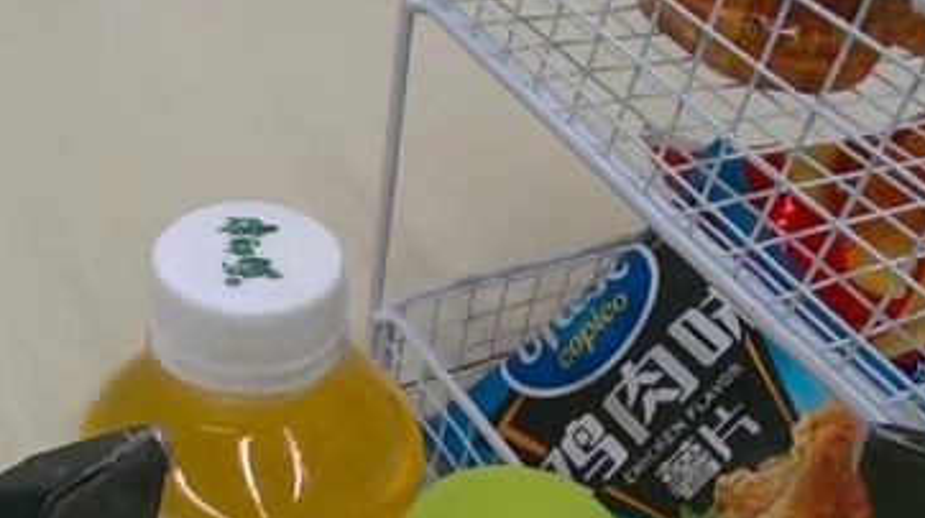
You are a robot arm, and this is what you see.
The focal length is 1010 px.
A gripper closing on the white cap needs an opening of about 1.1 inches.
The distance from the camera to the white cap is 5.6 inches.
